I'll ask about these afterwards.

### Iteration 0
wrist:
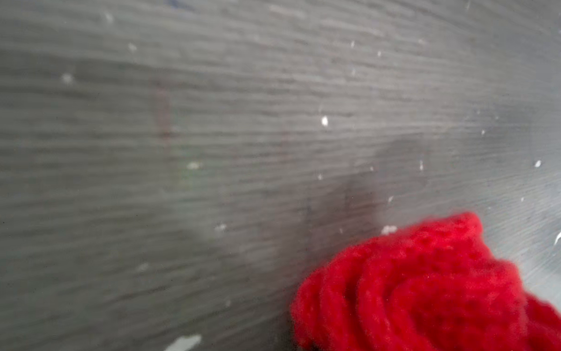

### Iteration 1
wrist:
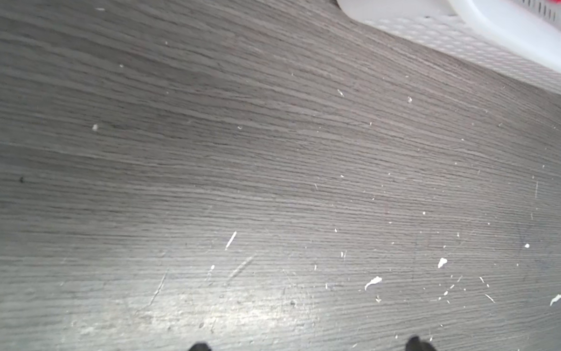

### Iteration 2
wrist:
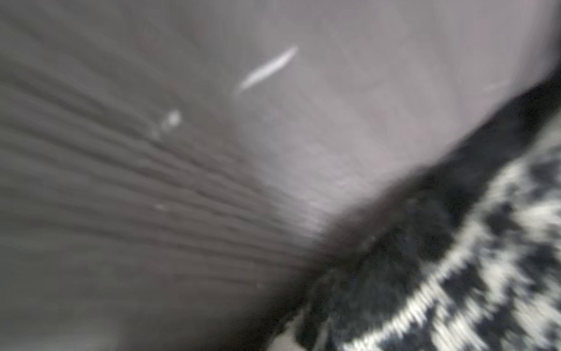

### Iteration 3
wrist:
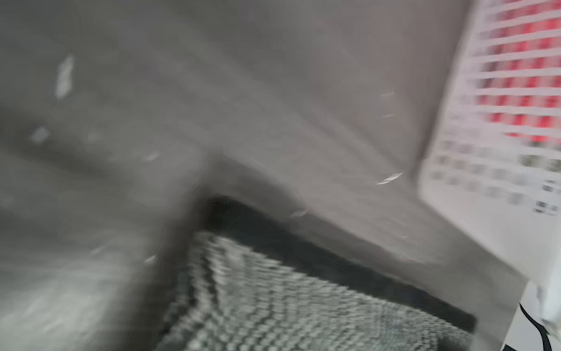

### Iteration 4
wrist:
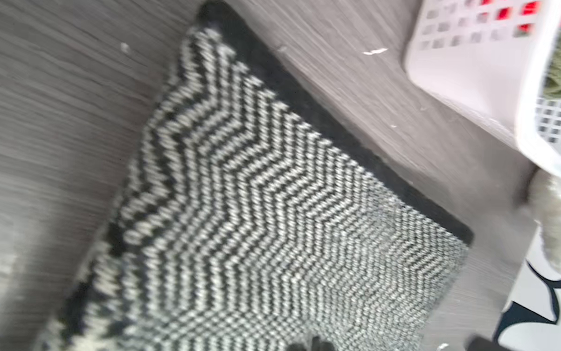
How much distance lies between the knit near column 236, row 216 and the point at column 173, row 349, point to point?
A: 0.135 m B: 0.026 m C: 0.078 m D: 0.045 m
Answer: C
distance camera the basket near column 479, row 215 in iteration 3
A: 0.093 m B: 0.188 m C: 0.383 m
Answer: B
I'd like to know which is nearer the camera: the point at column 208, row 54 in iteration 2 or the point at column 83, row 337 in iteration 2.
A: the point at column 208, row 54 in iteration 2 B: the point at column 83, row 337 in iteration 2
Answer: A
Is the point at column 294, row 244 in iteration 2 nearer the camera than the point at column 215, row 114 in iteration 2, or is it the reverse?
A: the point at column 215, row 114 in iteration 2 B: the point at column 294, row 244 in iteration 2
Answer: A
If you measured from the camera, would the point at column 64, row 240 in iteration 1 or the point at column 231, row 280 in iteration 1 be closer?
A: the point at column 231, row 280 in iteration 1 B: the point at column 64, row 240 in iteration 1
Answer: B
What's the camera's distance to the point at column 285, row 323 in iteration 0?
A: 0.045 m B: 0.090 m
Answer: B
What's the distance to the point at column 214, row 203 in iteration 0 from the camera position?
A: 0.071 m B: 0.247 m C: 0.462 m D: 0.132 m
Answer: A
